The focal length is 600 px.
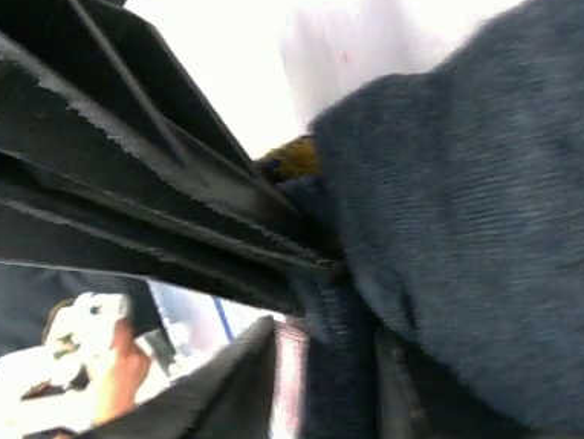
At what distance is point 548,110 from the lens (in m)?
0.081

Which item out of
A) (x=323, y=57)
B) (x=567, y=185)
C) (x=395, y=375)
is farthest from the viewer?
(x=323, y=57)

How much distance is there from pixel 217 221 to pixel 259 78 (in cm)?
8.3

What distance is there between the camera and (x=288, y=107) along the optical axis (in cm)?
17.1

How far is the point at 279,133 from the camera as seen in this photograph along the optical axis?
184 millimetres

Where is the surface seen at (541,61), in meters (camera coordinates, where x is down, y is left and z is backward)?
(-0.021, -0.034, -0.080)

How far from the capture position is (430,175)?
0.103 meters

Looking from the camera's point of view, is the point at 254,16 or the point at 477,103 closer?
the point at 477,103

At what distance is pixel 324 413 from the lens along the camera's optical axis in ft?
0.426

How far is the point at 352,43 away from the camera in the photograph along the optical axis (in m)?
0.127

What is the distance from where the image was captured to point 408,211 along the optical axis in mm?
108

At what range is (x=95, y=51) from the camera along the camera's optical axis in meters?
0.120

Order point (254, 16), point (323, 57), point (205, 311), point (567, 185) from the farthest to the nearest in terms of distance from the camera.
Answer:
1. point (205, 311)
2. point (254, 16)
3. point (323, 57)
4. point (567, 185)

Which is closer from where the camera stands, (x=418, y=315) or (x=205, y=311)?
(x=418, y=315)

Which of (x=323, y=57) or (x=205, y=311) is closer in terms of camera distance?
(x=323, y=57)

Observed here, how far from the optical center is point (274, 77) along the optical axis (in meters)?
0.174

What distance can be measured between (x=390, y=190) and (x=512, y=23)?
1.47 inches

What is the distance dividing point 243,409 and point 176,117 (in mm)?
70

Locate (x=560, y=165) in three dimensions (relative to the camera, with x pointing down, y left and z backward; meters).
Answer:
(-0.008, -0.038, -0.082)

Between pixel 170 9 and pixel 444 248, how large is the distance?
0.191m

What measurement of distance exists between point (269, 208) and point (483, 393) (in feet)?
0.181

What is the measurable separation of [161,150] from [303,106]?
2.39 inches

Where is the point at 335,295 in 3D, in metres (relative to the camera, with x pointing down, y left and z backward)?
(0.016, -0.009, -0.125)
